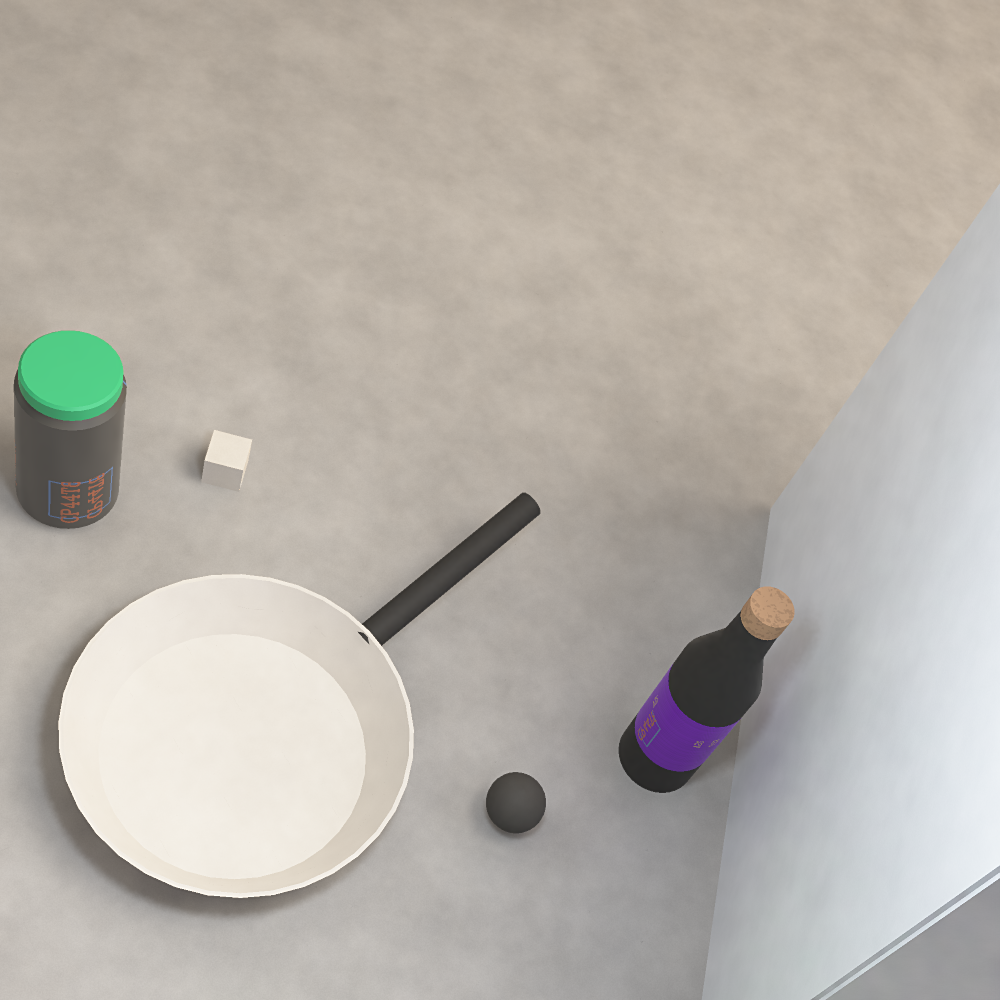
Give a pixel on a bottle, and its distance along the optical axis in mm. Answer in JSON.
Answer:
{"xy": [703, 695], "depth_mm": 1045}

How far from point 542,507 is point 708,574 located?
148mm

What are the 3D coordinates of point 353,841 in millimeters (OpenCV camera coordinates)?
(-99, 230, 1048)

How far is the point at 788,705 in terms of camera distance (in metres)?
1.10

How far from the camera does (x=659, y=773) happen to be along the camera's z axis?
1.13 metres

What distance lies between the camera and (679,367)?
140.1 centimetres

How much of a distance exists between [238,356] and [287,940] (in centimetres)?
49.0

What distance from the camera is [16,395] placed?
1.06 m

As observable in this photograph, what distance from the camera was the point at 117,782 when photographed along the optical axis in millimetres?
1059

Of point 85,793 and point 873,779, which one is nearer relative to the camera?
point 873,779

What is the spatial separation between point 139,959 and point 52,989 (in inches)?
2.20

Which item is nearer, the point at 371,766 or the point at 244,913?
the point at 244,913

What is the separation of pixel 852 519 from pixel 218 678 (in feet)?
1.53

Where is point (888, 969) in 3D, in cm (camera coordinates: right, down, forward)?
(20.5, 24.7, 81.8)

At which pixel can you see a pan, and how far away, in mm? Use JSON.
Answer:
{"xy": [249, 725], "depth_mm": 1105}

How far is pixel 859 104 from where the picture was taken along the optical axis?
5.497 ft

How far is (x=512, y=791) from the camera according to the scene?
1085 millimetres

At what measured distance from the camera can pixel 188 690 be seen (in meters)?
1.11

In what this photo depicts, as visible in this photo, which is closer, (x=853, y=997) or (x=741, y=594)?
(x=853, y=997)
